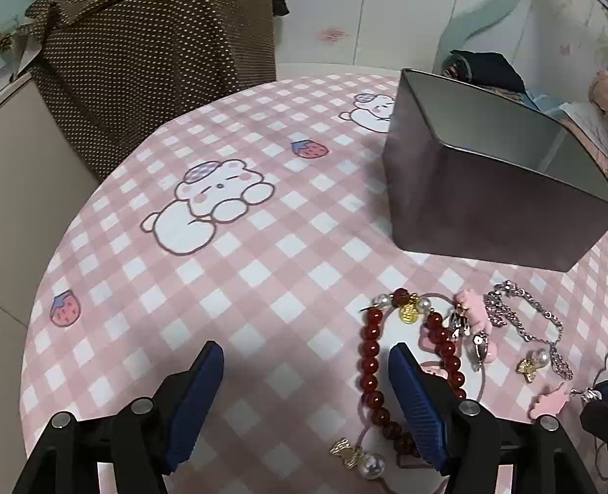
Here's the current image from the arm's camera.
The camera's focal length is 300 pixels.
Looking at this photo, what's the depth of the surface at (57, 236) (inches)? Answer: 22 in
From the camera, how far is the surface at (167, 236) (inches)? Answer: 6 in
Please estimate how far the surface at (369, 289) lies from the surface at (167, 236). [inches] Answer: 4 in
Tell me the distance between the camera and the surface at (347, 231). [inches] Answer: 6 in
What's the camera-distance offset of the surface at (369, 289) beyond the surface at (207, 477) (inches)? Answer: 2 in
Which is farther out, the surface at (533, 85) or the surface at (100, 102)? Answer: the surface at (533, 85)
How far do you reckon the surface at (57, 236) is from the surface at (533, 85) (inches)? Answer: 82 in
